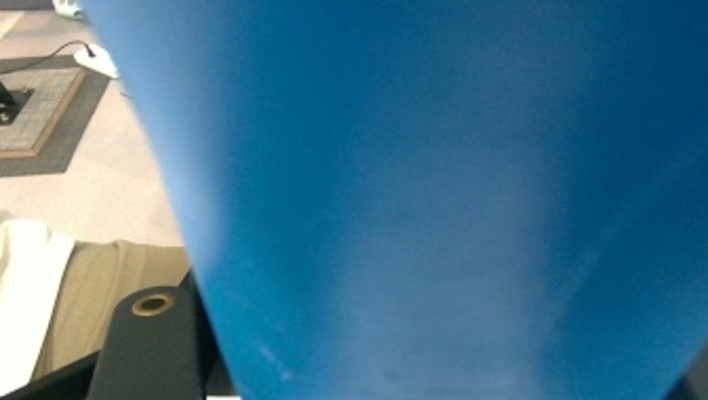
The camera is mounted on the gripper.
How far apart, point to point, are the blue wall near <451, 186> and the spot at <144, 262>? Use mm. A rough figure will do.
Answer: 366 millimeters.
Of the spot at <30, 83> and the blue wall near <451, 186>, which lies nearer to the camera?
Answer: The blue wall near <451, 186>.
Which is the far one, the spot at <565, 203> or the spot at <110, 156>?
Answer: The spot at <110, 156>.
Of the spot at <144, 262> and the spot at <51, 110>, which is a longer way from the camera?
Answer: The spot at <51, 110>.
